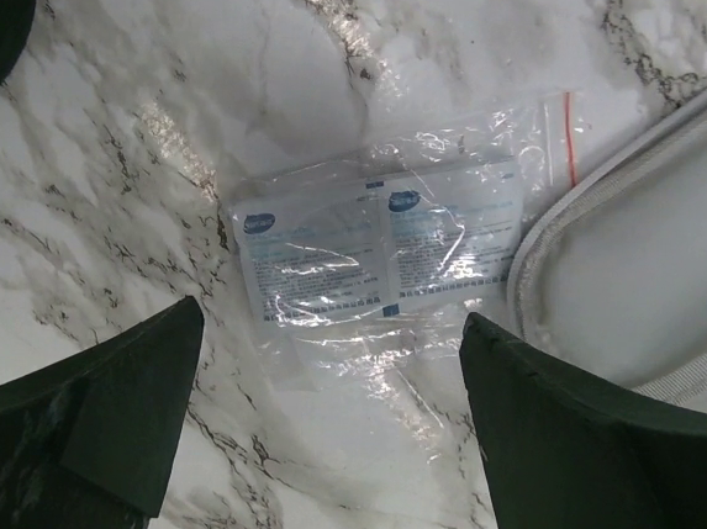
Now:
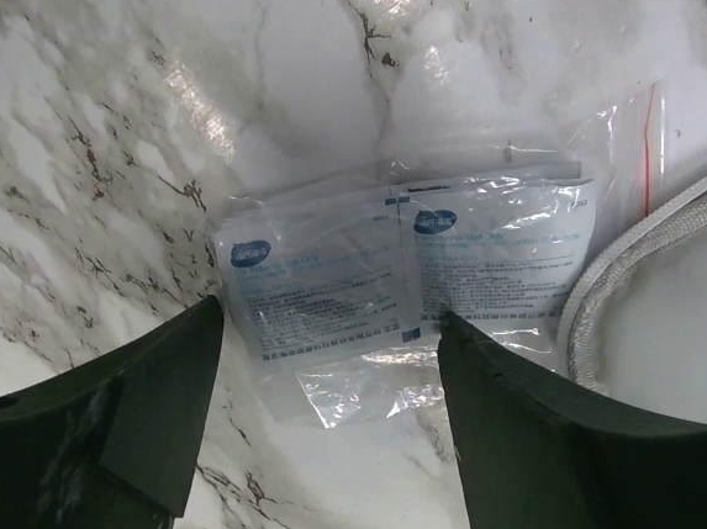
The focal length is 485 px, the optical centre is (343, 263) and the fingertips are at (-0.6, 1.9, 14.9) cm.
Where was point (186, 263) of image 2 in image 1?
[201, 245]
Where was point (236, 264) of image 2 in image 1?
[247, 231]
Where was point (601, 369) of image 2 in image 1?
[543, 315]
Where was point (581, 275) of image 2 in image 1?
[522, 241]
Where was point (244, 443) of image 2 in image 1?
[250, 407]
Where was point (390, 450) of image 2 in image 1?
[376, 407]
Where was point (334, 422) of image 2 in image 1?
[327, 384]
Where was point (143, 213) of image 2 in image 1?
[165, 204]
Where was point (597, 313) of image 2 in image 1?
[536, 271]
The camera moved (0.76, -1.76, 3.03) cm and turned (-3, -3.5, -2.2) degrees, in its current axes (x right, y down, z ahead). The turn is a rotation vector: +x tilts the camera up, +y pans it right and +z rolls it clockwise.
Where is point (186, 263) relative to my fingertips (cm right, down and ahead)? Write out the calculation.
Match in image 1: (201, 245)
Lens distortion: small
Without the rotation = (201, 245) rotated by (3, 3.5, 2.2) degrees = (233, 215)
Shift in y = 215 - 263 = -48 px
Pixels from centre = 215 - 263 = -48 px
Depth = (focal length * move down - pixels from centre * move ahead) / shift = (485 * (-1.76) - (-48) * 3.03) / (-48) = (-853.6 - (-145.44)) / (-48) = -708.16 / (-48) = 14.8 cm
Right of the camera = (x - centre x) * depth / focal length = (186 - 343) * 14.8 / 485 = -4.8 cm
Down from the camera = (y - centre y) * depth / focal length = (263 - 263) * 14.8 / 485 = 0.0 cm
From the fingertips = (right, down, depth) - fingertips = (-4.8, 0.0, 14.8) - (-0.6, 1.9, 14.9) = (-4.2, -1.9, -0.1) cm
If I closed now, would that point be between the fingertips? maybe
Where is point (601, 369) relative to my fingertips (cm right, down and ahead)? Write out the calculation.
Match in image 1: (543, 315)
Lens distortion: small
Without the rotation = (543, 315) rotated by (3, 3.5, 2.2) degrees = (576, 299)
Shift in y = 299 - 369 = -70 px
Pixels from centre = 299 - 263 = 36 px
Depth = (focal length * move down - pixels from centre * move ahead) / shift = (485 * (-1.76) - 36 * 3.03) / (-70) = (-853.6 - 109.08) / (-70) = -962.68 / (-70) = 13.8 cm
Right of the camera = (x - centre x) * depth / focal length = (601 - 343) * 13.8 / 485 = 7.3 cm
Down from the camera = (y - centre y) * depth / focal length = (369 - 263) * 13.8 / 485 = 3.0 cm
From the fingertips = (right, down, depth) - fingertips = (7.3, 3.0, 13.8) - (-0.6, 1.9, 14.9) = (7.9, 1.1, -1.1) cm
If I closed now, would that point be between the fingertips? no
